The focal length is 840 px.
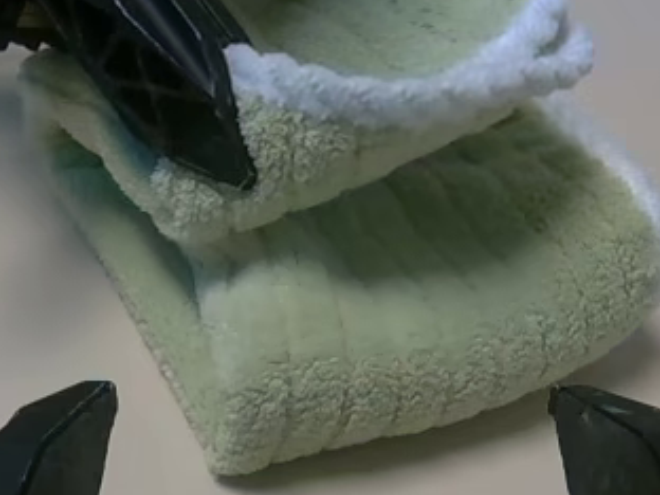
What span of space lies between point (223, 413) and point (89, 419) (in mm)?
67

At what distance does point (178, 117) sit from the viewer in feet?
0.574

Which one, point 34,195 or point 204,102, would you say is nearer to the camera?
point 204,102

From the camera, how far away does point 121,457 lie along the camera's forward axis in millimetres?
171

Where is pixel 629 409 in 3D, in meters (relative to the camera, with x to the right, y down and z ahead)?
(0.037, 0.020, 0.106)

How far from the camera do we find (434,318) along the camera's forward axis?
0.603 ft

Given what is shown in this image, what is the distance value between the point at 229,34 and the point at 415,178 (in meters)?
0.060

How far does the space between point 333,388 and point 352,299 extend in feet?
0.069

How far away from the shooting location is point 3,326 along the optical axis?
19.4 centimetres

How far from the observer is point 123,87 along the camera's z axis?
0.181 meters

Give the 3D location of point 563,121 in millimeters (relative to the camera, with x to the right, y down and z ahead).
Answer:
(60, -32, 227)

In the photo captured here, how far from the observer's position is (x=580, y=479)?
0.112 metres

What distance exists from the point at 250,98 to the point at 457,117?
0.043m

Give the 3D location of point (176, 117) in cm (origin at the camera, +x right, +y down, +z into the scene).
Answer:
(-3.2, -2.7, 17.5)

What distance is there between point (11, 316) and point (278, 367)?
7.3 cm

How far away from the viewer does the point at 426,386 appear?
0.589 feet

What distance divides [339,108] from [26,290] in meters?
0.093

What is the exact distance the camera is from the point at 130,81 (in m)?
0.180

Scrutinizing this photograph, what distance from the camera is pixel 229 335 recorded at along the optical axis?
6.79 inches
